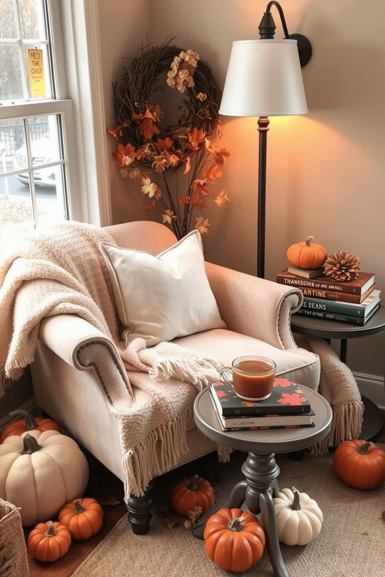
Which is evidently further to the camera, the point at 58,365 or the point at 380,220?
the point at 380,220

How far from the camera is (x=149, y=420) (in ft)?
6.22

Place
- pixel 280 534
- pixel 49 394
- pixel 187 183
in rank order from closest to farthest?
1. pixel 280 534
2. pixel 49 394
3. pixel 187 183

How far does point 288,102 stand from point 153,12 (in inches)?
37.6

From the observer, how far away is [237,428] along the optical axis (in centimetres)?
168

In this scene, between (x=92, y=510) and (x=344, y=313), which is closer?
(x=92, y=510)

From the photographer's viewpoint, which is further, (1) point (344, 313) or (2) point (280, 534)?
(1) point (344, 313)

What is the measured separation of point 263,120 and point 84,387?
131 centimetres

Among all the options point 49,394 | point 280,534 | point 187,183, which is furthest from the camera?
point 187,183

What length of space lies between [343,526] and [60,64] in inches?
81.1

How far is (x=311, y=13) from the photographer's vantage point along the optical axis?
2.54 meters

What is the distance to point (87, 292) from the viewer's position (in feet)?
7.31

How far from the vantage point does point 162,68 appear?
2734mm

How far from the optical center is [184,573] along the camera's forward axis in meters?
1.84

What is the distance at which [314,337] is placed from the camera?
2.41m

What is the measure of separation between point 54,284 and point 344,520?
4.12 feet

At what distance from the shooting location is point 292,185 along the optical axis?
9.13ft

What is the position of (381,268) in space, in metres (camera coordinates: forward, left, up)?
(2.68, -0.82, 0.09)

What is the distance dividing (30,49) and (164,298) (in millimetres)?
1094

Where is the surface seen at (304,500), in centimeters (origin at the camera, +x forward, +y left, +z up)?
(196, -36, -67)

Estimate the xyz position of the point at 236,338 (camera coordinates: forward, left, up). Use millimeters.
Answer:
(2361, -168, -191)

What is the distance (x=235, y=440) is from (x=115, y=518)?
68 cm

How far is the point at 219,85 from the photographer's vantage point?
280cm
